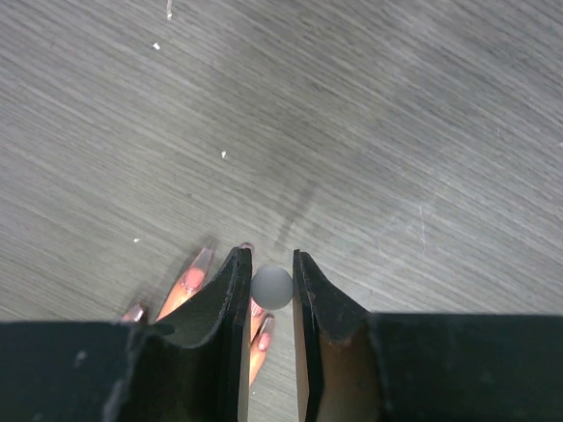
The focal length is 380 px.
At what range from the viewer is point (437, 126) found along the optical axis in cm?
16.8

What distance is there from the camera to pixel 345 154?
0.178m

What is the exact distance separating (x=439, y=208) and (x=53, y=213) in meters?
0.205

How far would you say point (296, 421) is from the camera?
0.830 feet

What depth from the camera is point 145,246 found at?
8.30 inches

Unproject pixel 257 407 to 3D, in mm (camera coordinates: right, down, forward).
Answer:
(-16, 132, 252)

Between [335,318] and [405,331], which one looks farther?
[335,318]

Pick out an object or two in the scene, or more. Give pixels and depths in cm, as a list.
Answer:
- pinkish nails [197, 269]: 19.8 cm
- small white polish brush cap [271, 284]: 13.7 cm

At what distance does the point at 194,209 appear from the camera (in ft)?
0.650

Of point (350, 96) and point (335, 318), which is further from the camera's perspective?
point (350, 96)

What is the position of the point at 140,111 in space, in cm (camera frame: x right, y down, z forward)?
(-6.7, -4.8, 18.1)

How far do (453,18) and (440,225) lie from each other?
0.300 ft

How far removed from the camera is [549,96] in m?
0.157

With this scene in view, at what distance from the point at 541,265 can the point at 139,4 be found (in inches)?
8.85

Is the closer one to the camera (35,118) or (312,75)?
(312,75)

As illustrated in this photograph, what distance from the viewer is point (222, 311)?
0.085 m

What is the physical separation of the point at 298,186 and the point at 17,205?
6.23 inches

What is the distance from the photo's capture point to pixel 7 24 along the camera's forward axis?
0.565ft
